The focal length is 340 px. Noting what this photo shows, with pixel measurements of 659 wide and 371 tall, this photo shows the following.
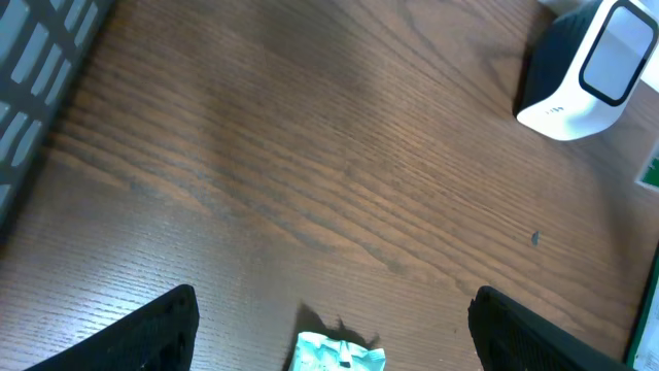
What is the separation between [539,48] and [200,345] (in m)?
0.443

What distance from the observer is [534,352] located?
0.066m

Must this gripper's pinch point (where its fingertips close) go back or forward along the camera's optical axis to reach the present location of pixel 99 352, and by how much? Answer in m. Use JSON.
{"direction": "back", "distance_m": 0.035}

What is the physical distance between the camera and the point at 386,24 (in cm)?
31.8

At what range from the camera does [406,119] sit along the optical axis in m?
0.322

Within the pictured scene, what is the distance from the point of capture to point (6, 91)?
13.5cm

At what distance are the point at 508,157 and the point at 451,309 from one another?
0.176 meters

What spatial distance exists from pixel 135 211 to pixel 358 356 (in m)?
0.207

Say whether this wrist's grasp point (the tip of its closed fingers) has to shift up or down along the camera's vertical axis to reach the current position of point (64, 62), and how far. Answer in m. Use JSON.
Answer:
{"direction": "up", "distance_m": 0.100}

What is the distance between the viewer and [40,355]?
215 mm

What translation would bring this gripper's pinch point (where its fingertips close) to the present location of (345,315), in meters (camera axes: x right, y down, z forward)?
(0.013, 0.079, 0.196)

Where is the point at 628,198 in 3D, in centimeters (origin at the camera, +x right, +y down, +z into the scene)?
(39.8, 1.6, 44.3)

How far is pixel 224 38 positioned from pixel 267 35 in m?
0.034

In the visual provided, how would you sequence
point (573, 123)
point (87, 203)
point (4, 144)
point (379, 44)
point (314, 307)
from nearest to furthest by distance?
1. point (4, 144)
2. point (87, 203)
3. point (314, 307)
4. point (379, 44)
5. point (573, 123)

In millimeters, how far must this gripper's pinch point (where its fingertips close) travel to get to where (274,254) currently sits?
183

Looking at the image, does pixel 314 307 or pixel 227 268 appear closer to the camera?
pixel 227 268

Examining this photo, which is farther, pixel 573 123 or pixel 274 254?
pixel 573 123

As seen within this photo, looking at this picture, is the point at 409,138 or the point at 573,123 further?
the point at 573,123

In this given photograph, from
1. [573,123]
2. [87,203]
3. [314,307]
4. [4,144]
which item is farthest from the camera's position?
[573,123]

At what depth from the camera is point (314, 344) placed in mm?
262

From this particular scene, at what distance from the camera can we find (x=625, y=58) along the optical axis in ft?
1.059

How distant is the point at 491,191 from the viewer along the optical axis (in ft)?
1.172

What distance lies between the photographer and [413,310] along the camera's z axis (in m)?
0.316

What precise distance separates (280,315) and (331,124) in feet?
0.545

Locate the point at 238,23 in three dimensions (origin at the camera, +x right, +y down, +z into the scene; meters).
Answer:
(-0.076, -0.132, 0.268)

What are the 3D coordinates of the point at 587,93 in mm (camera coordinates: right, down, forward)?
(248, -90, 321)

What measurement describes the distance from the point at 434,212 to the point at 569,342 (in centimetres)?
27.3
